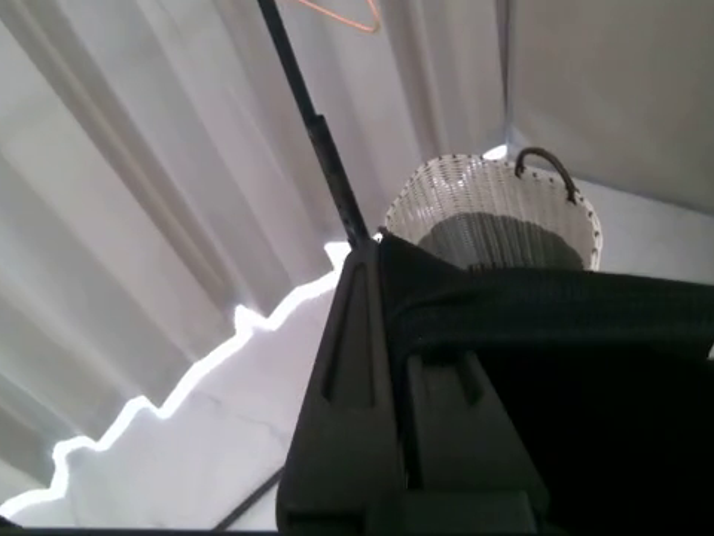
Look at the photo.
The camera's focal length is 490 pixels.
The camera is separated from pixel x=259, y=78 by 102.9 centimeters.
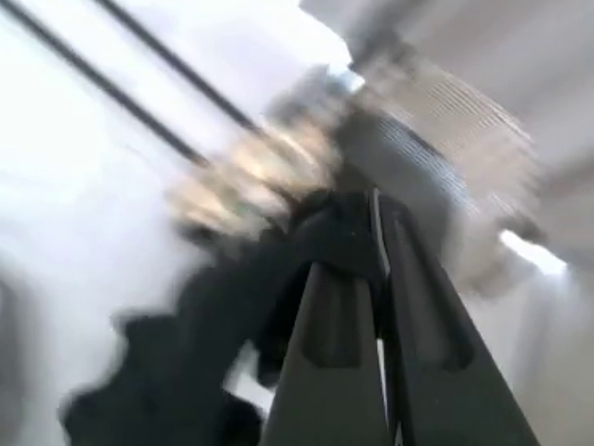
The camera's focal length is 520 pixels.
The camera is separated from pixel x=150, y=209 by 97.8 centimeters.
